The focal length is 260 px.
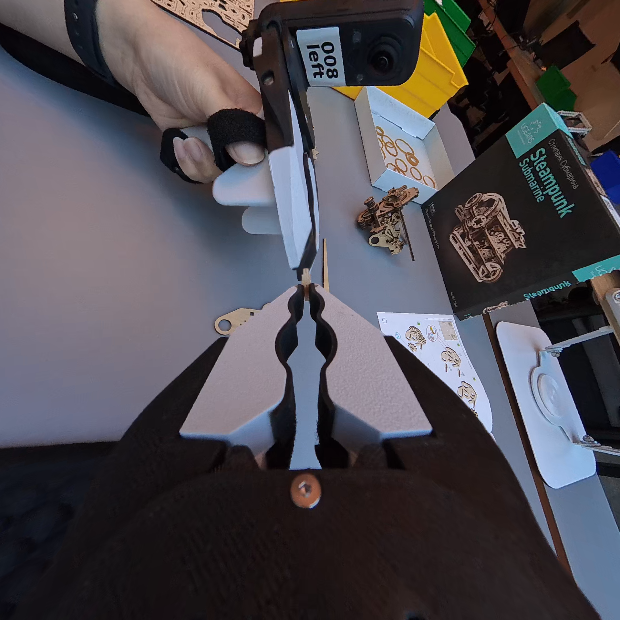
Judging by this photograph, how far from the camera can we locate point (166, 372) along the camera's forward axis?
0.185 meters

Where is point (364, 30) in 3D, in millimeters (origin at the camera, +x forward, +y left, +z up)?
(162, -34, 174)

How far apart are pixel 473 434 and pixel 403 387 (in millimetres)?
19

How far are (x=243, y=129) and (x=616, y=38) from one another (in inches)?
274.53

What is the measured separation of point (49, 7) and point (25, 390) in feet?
0.821

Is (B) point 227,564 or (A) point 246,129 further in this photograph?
(A) point 246,129

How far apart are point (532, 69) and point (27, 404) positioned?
2824 mm

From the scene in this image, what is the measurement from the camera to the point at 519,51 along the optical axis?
170.6cm

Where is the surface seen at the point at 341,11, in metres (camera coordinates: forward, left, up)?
(0.161, -0.020, 0.185)

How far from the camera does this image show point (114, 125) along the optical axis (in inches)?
9.07

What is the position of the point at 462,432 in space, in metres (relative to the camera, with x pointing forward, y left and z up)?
(0.064, -0.038, -0.030)

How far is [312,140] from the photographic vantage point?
20.2cm

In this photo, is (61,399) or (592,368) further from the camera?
(592,368)

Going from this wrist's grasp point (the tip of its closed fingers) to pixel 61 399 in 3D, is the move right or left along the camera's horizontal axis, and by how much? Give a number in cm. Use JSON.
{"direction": "left", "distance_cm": 14.7}

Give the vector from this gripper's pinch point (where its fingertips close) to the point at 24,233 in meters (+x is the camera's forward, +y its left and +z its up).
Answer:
(0.022, 0.190, 0.038)

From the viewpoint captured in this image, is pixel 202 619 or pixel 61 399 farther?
pixel 61 399

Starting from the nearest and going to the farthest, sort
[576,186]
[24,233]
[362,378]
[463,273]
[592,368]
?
[362,378]
[24,233]
[576,186]
[463,273]
[592,368]

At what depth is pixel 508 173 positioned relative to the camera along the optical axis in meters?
0.312

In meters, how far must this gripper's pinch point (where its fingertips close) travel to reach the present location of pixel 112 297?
0.142

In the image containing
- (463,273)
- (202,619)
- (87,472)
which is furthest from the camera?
(463,273)

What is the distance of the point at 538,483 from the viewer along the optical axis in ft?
1.080

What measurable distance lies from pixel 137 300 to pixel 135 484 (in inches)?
6.70

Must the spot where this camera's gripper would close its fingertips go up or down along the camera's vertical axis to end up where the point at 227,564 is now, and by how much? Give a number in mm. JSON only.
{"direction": "down", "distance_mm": 54}

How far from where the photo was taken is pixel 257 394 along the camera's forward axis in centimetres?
7.4

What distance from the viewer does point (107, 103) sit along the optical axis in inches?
9.22

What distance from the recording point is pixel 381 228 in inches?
11.83

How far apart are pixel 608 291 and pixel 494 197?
16.5 centimetres
